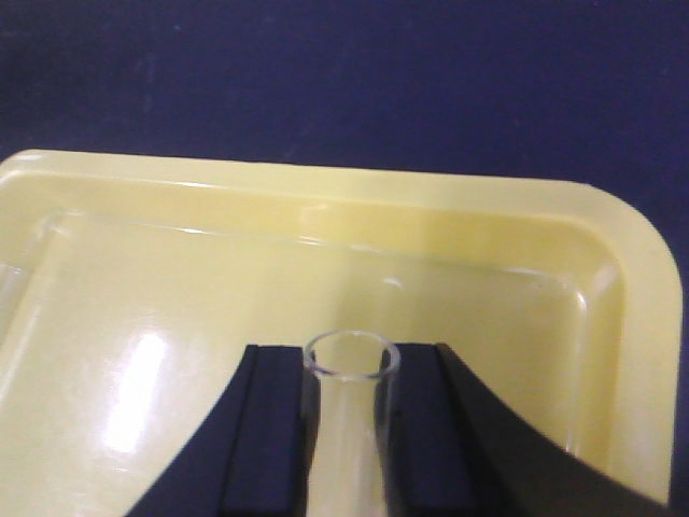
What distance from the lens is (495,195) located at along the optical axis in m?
0.175

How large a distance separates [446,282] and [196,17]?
23.2cm

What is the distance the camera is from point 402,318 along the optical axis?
0.668 ft

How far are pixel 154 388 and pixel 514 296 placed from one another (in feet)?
0.521

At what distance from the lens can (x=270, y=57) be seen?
11.25 inches

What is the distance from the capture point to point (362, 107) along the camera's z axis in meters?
0.250

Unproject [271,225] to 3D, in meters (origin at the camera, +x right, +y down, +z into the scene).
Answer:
(-0.031, -0.007, 0.229)

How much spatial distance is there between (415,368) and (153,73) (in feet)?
0.899

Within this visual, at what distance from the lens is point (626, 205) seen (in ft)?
0.516

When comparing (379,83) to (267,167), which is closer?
(267,167)

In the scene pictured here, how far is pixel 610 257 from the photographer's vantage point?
6.17 inches

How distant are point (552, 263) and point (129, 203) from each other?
19.6 centimetres

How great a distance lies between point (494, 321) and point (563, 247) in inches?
1.45

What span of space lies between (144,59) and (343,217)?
7.93 inches

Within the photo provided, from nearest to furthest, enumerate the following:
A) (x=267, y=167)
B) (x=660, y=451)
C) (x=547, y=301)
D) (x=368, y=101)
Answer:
(x=660, y=451)
(x=547, y=301)
(x=267, y=167)
(x=368, y=101)

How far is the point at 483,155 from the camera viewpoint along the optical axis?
0.216m

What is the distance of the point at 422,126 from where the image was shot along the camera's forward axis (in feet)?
0.764

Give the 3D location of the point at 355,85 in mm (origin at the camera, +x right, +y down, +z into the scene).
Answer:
(6, -75, 256)

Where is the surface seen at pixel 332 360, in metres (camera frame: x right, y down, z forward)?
(-0.003, 0.027, 0.120)

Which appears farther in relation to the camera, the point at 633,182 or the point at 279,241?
the point at 279,241

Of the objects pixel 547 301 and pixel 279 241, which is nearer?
pixel 547 301

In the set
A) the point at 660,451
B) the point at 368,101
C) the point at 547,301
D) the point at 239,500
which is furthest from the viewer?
the point at 368,101

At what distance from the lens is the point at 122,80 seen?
1.081 feet
